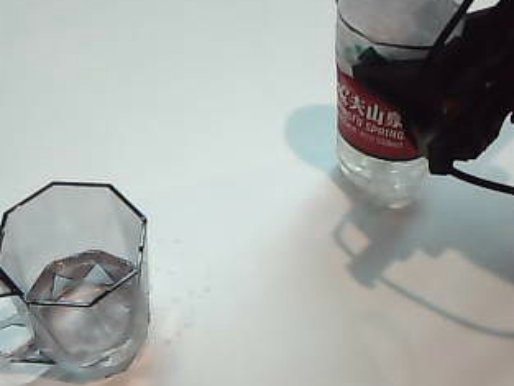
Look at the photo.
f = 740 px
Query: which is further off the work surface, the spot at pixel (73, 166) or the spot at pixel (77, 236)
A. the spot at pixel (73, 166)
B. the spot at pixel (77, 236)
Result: B
